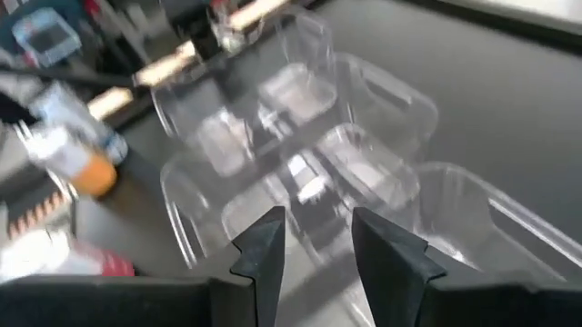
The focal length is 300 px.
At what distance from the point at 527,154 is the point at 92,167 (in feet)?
1.962

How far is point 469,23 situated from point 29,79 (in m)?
0.725

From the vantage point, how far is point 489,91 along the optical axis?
0.373 meters

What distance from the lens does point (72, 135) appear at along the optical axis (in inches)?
17.99

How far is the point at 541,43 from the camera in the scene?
39.2cm

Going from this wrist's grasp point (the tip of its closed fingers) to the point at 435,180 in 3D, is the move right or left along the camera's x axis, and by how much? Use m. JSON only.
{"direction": "right", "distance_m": 0.102}

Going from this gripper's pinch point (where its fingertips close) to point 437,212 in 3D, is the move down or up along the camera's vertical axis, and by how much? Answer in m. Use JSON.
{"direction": "down", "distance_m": 0.025}

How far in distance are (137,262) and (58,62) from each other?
239.1cm

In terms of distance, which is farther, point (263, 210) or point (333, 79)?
point (333, 79)

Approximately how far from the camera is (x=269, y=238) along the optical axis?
7.7 centimetres

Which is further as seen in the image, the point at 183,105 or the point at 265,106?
the point at 183,105

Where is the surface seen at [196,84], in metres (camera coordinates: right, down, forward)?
(-0.198, -0.168, 0.614)

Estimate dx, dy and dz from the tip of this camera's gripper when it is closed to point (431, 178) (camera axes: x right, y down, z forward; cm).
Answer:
(9.9, -0.8, 12.2)

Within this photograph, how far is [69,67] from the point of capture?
221.0 cm

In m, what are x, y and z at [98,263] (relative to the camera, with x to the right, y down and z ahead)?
(-0.216, 0.110, 0.328)

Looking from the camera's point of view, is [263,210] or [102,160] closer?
[263,210]

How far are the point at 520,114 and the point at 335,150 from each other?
0.219m

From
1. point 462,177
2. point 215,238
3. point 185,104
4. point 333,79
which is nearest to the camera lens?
point 462,177

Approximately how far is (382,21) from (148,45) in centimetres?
266.1

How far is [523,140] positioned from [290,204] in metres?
0.272

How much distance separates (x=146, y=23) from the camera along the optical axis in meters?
2.694

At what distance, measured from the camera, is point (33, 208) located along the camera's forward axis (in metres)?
0.548

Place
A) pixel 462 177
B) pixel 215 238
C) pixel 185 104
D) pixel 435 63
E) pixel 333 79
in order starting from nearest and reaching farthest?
pixel 462 177 < pixel 215 238 < pixel 435 63 < pixel 333 79 < pixel 185 104

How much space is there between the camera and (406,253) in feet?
0.227

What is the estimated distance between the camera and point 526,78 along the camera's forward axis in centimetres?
36.7

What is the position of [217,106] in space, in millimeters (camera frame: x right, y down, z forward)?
(-136, -108, 544)

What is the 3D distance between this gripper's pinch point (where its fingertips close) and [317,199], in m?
0.254
